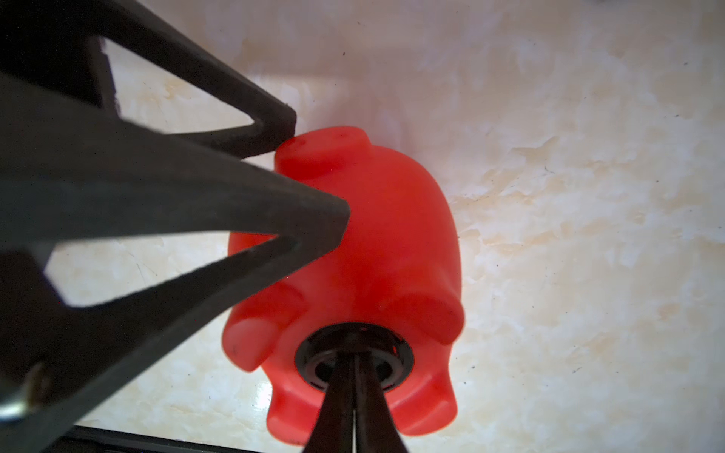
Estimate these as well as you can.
Input: What's the hand-relative offset to the red piggy bank?
Output: right: 9 mm / up: 39 mm / back: 3 mm
